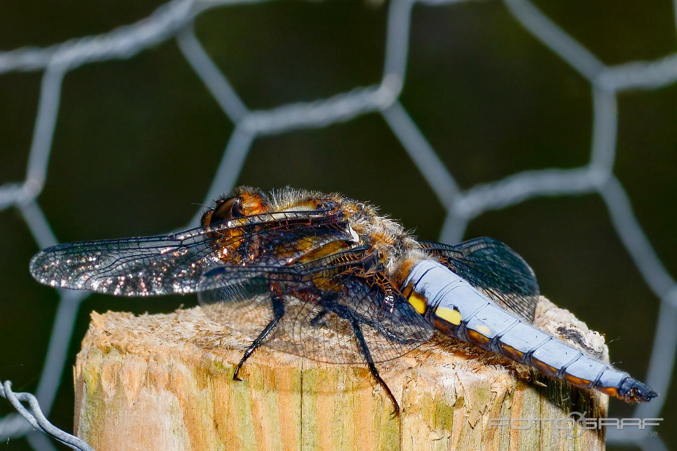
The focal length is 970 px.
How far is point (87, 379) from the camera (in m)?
0.08
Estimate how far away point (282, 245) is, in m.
0.09
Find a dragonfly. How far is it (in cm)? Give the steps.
Pixel: (338, 286)
Endpoints: (39, 253), (655, 395)
Span in pixels = sqrt((655 - 39)^2 + (395 - 253)^2) = 632 px
Physical span: about 5.6 cm
Distance from the camera = focal length * physical span / span in pixels = 970 * 5.6 / 632 = 8.6 cm
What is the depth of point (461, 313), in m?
0.08
